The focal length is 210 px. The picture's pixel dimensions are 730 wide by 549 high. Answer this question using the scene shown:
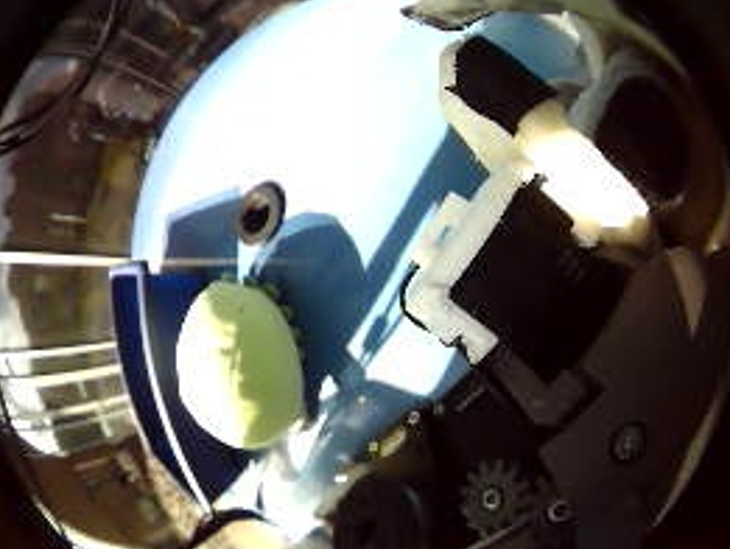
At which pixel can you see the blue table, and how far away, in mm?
[328,127], 195 mm

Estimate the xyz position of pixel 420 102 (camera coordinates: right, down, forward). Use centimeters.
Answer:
(5.6, -16.7, 16.7)

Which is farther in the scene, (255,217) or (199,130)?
(199,130)

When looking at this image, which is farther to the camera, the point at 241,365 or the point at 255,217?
the point at 255,217

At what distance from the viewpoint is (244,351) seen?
12.0cm

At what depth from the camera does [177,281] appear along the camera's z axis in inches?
7.88

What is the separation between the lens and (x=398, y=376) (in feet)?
0.57

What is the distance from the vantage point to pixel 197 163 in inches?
10.62

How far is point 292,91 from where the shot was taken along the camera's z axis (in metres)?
0.21

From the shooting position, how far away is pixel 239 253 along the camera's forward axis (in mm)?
228

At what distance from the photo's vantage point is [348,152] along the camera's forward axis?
0.617ft

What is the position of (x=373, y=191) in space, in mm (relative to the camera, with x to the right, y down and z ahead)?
(8, -73, 181)

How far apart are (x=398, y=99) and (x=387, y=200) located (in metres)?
0.11

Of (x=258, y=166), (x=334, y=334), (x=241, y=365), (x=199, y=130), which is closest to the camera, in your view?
(x=241, y=365)

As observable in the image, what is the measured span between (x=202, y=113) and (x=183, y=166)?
0.404ft

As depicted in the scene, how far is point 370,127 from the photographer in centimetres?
18.2

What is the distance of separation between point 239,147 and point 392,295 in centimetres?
28.4

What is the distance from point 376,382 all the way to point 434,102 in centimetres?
26.9

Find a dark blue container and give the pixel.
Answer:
(144, 365)
